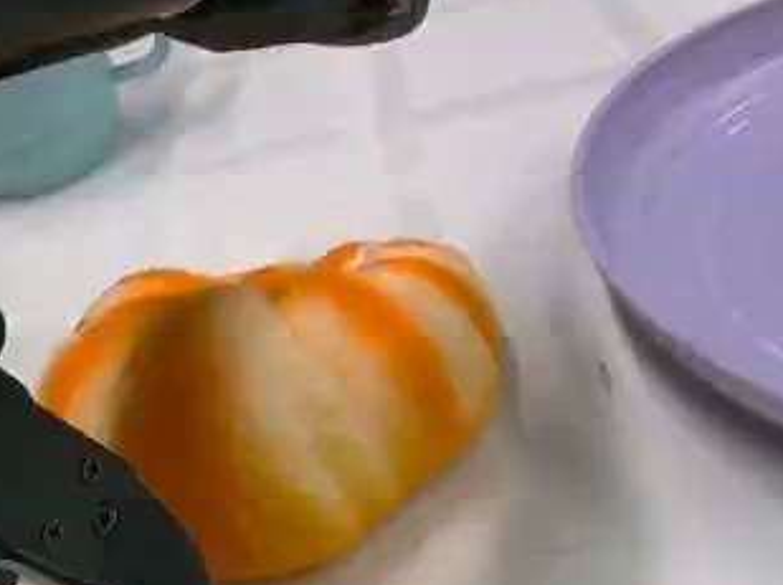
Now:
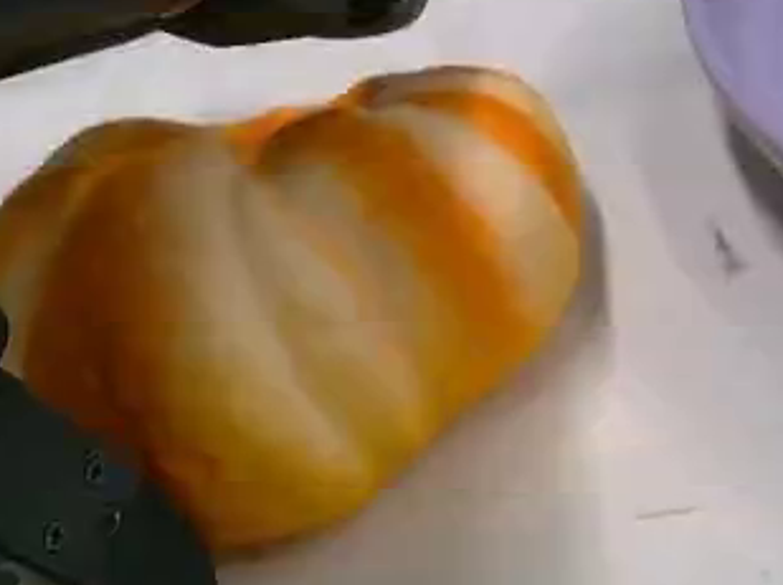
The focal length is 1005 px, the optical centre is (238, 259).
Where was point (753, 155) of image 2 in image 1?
[621, 306]
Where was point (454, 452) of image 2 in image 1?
[411, 515]
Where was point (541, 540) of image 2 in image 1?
[472, 574]
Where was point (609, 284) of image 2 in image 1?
[521, 396]
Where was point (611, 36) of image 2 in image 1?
[526, 209]
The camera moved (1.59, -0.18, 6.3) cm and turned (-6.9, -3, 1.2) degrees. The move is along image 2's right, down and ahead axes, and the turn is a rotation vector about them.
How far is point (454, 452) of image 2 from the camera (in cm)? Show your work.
Match in image 1: (411, 515)
Lens distortion: small
With the camera's turn undone = (411, 515) rotated by (6.9, 3, -1.2) degrees = (465, 387)
Parallax in y = 387 - 452 = -65 px
Pixels from centre = 387 - 259 = 128 px
Depth = (focal length · move down - pixels from centre · move ahead) / parallax = (1005 · (-0.18) - 128 · 6.3) / (-65) = (-180.9 - 806.4) / (-65) = -987.3 / (-65) = 15.2 cm
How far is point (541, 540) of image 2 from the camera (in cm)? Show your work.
Match in image 1: (472, 574)
Lens distortion: small
With the camera's turn undone = (472, 574) rotated by (6.9, 3, -1.2) degrees = (526, 443)
Parallax in y = 443 - 540 = -97 px
Pixels from centre = 443 - 259 = 184 px
Depth = (focal length · move down - pixels from centre · move ahead) / parallax = (1005 · (-0.18) - 184 · 6.3) / (-97) = (-180.9 - 1159.2) / (-97) = -1340.1 / (-97) = 13.8 cm
